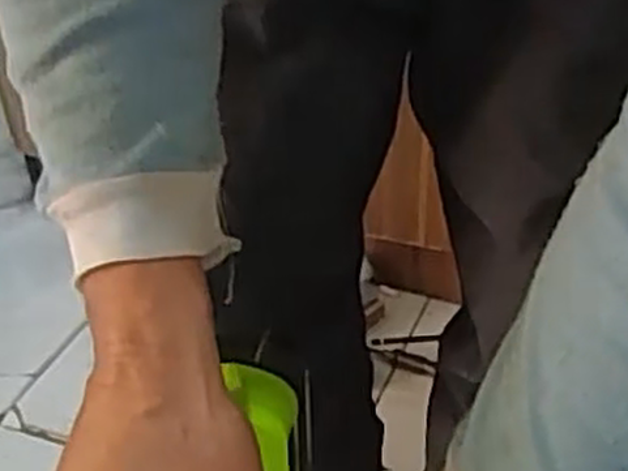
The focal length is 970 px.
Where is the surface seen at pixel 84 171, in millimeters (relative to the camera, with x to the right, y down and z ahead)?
(-82, -22, 362)

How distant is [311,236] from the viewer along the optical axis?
589 mm

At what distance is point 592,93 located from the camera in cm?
52.1

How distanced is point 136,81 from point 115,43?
0.015 m

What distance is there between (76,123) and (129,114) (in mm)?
20

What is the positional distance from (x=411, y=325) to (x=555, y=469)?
0.935 metres

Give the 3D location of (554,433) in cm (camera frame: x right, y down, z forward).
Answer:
(8.5, 7.0, 33.4)

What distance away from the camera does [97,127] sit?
364mm

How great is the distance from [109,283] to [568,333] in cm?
16.5

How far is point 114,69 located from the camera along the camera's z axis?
1.204 feet

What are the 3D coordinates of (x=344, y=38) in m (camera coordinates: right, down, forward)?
(0.018, -0.111, 0.565)

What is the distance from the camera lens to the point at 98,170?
36.0 centimetres

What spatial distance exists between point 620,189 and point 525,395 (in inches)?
3.16

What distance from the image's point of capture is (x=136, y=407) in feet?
1.131

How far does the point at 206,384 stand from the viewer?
0.352m

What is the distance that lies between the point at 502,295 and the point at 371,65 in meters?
0.157

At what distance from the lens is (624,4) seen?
50.5 cm

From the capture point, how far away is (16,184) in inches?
56.17
